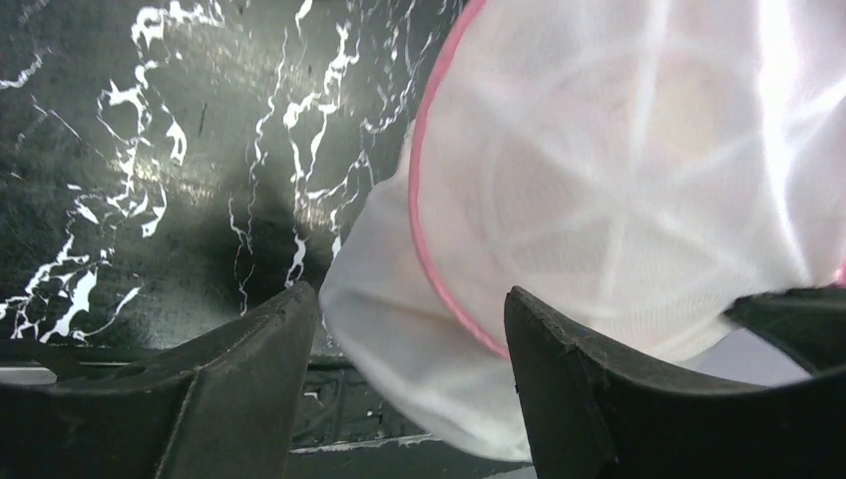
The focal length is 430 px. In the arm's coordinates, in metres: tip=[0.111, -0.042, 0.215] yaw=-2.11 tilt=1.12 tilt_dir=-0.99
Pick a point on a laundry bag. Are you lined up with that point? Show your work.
Laundry bag: at (618, 180)
Going straight down, the gripper lands at: (332, 290)
Offset right in the image ≈ 0.050 m
Offset up in the image ≈ 0.039 m
Image right, in the arm's axes = (cos(yaw), sin(yaw)) = (cos(-2.11), sin(-2.11)) = (-0.513, -0.858)
Image up, in the arm's axes = (-sin(yaw), cos(yaw)) = (0.858, -0.513)
Move = offset right × image right + offset up × image up = 0.050 × (-0.513, -0.858) + 0.039 × (0.858, -0.513) = (0.008, -0.063) m
Goal = tip + move = (0.111, -0.042) + (0.008, -0.063) = (0.119, -0.105) m
Distance to move = √(0.008² + (-0.063)²) = 0.064 m
Lined up (within 0.02 m)? 0.064 ≥ 0.02, so no
